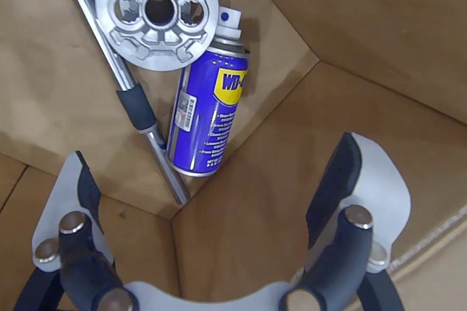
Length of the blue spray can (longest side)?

11.8 cm

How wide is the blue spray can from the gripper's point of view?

4.2 cm

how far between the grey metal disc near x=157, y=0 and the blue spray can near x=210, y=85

5.8 cm

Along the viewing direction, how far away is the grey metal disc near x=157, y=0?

12.3 cm

